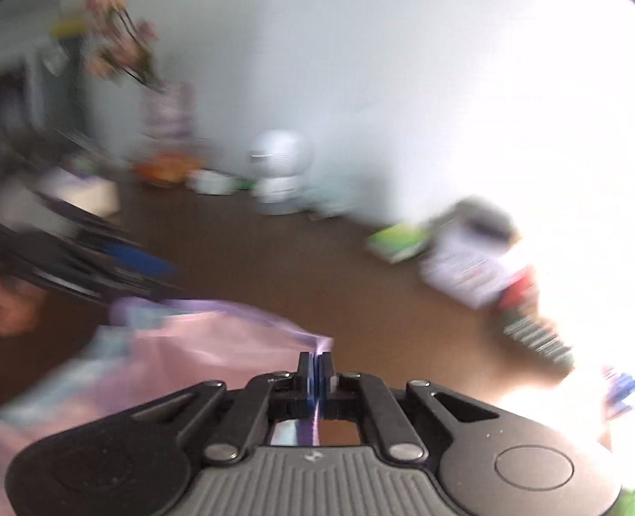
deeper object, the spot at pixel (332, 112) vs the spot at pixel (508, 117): the spot at pixel (332, 112)
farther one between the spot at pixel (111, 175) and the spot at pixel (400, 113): the spot at pixel (111, 175)
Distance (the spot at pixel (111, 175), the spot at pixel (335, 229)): 69 cm
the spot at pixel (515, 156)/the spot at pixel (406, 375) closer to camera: the spot at pixel (406, 375)
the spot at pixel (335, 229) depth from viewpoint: 46 cm
